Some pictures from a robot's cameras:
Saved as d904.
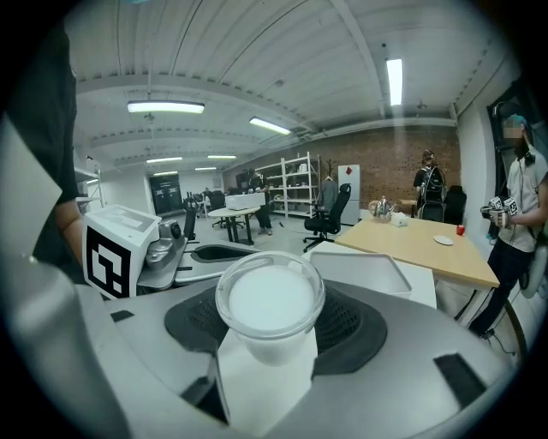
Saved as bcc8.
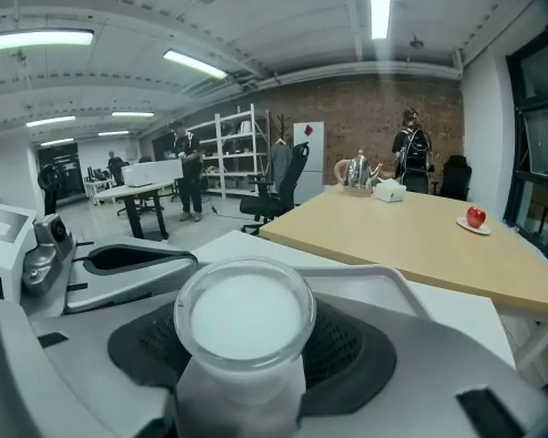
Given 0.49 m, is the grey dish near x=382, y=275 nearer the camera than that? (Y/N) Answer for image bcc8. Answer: Y
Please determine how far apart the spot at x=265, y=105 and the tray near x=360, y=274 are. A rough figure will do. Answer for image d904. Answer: 3.0 m
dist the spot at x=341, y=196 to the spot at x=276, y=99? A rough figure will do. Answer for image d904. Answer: 2.3 m
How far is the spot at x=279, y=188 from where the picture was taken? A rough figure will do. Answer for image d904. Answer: 4.4 m
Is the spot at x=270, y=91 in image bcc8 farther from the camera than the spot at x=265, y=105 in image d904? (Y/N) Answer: Y
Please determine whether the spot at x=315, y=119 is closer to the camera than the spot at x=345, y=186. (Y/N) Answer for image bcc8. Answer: N
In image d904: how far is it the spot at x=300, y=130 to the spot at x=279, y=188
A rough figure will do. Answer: 2.0 m
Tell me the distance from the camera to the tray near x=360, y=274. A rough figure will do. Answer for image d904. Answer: 0.4 m
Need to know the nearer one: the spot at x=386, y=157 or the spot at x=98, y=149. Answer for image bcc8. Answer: the spot at x=386, y=157
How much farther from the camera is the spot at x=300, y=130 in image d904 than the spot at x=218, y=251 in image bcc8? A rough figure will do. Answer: 3.1 m
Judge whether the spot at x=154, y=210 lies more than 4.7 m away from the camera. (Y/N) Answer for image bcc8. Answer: N
